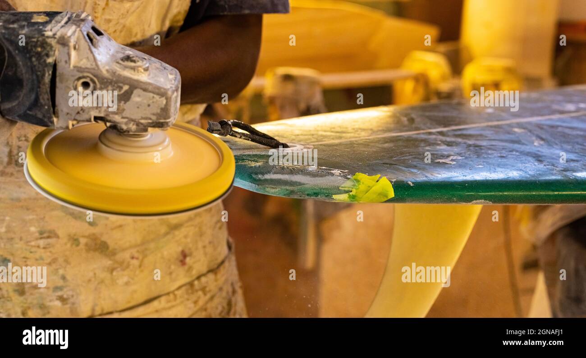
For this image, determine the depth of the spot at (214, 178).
Around 87.3 cm.

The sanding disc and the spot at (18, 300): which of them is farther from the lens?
The spot at (18, 300).

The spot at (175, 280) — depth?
Around 111.1 cm.

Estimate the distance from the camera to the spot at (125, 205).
Around 83.5 cm.

